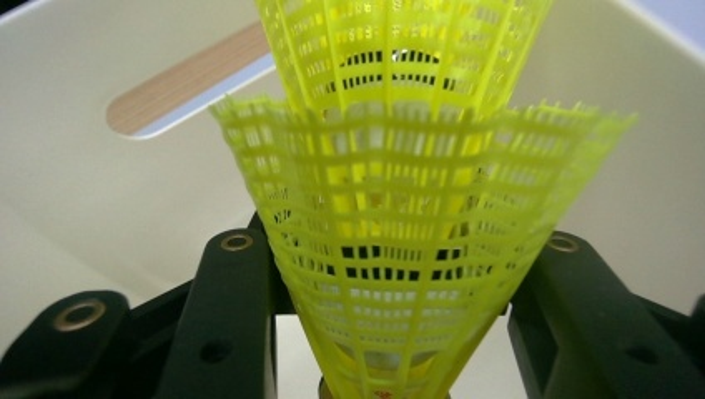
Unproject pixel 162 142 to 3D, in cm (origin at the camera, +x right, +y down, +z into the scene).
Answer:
(-8.3, -2.5, 15.7)

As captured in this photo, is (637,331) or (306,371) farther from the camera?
(306,371)

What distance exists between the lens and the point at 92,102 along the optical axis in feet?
0.42

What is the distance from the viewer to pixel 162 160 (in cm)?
16.3

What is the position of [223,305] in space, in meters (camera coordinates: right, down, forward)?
(-0.023, 0.018, 0.063)

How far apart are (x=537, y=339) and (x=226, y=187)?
167 mm

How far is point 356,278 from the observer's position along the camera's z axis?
65mm

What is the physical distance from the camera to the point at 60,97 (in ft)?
0.39

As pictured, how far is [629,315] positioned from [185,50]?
0.15m

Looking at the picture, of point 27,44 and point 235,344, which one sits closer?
point 235,344

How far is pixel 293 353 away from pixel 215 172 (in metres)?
0.10

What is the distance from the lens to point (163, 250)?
0.20 metres

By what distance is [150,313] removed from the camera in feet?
0.23

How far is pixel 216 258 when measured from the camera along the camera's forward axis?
0.08 m

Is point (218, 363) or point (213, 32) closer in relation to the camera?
point (218, 363)

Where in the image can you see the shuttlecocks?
[408, 241]

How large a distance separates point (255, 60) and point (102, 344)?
264 mm

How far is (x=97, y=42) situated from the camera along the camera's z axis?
0.376 feet
